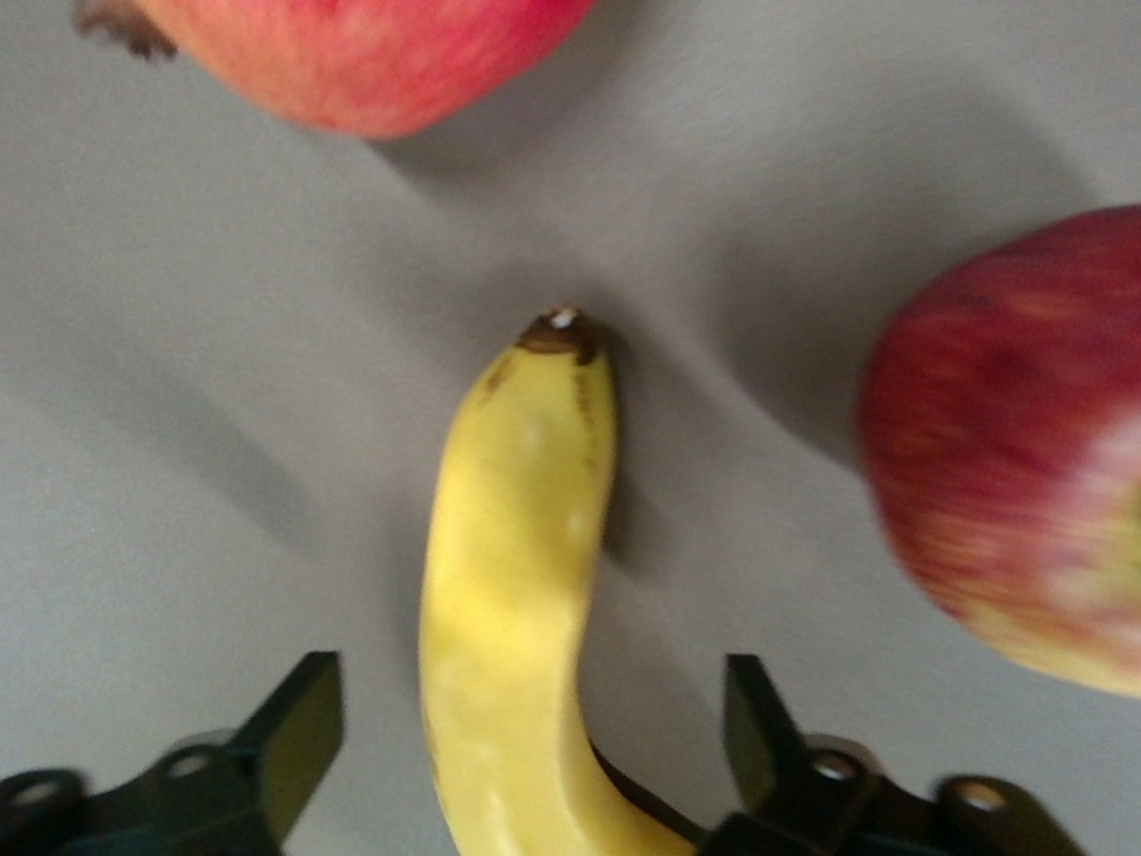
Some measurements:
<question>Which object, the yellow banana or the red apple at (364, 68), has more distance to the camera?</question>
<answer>the yellow banana</answer>
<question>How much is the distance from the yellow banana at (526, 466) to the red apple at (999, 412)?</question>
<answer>approx. 3.1 inches</answer>
